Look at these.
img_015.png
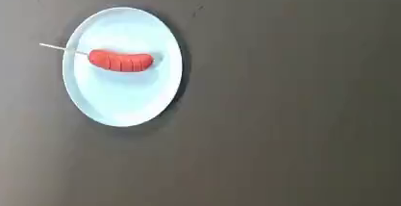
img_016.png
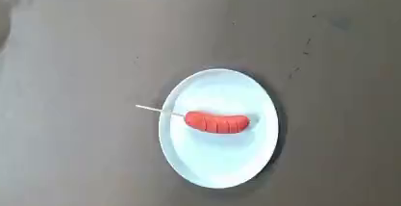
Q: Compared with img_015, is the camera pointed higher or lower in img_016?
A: higher
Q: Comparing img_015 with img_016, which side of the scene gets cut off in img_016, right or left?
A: right
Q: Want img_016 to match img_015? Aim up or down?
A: down
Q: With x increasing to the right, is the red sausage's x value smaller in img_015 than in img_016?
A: yes
